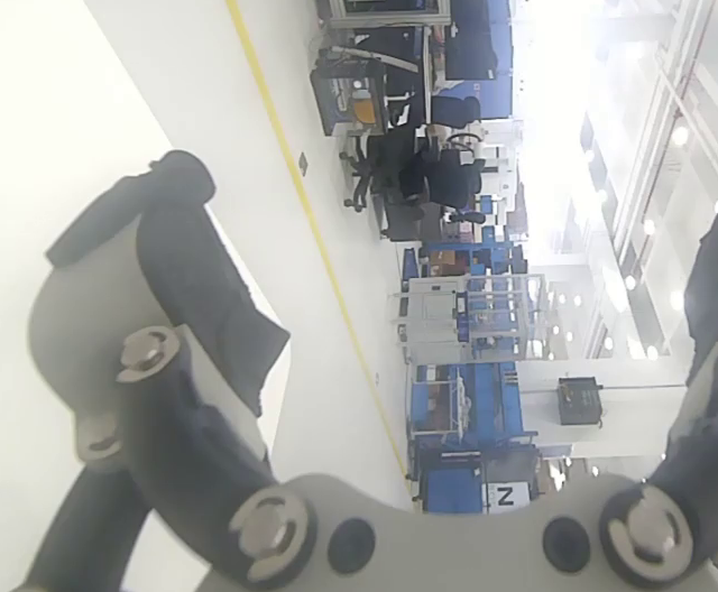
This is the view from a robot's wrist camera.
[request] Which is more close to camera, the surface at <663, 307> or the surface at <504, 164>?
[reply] surface at <504, 164>
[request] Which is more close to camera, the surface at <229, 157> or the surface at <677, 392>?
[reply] surface at <229, 157>
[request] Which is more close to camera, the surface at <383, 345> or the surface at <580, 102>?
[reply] surface at <383, 345>
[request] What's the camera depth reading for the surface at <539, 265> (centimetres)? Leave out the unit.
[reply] 680
